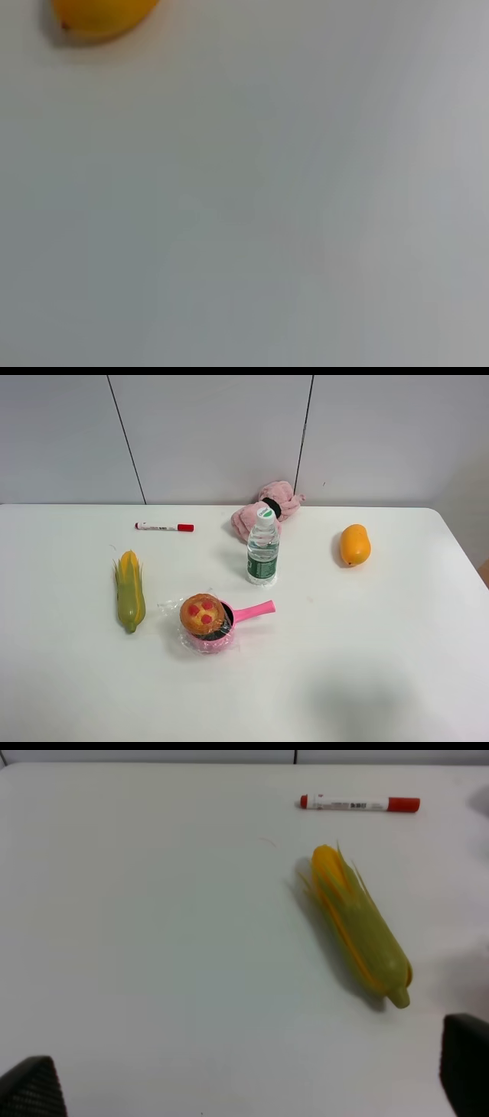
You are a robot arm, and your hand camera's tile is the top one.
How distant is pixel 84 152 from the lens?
0.445m

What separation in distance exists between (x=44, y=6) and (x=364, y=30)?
0.190 metres

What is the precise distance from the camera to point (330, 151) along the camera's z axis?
0.454 metres

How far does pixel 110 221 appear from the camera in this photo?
42.1cm

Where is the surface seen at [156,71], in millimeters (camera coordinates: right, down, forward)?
(-50, -63, 481)

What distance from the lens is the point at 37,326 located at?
38.7 cm

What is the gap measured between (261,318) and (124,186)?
10.0 centimetres

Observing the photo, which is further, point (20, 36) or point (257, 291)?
point (20, 36)

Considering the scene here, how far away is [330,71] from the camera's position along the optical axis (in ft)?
1.594

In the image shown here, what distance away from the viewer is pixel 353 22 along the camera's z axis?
0.509 metres

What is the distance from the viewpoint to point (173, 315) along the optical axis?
0.393 meters

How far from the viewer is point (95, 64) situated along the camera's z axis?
18.96 inches

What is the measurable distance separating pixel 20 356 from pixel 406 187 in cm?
20.7

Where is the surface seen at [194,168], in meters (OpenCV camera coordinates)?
(-0.026, -0.008, 0.443)

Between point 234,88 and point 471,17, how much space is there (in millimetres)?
149

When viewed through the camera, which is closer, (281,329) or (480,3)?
(281,329)

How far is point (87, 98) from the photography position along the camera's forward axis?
0.467 meters

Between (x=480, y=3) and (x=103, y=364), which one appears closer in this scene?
(x=103, y=364)

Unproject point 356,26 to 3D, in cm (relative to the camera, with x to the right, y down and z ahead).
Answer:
(6.5, -9.2, 50.7)

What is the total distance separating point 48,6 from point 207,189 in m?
0.163

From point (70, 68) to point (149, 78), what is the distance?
46 millimetres
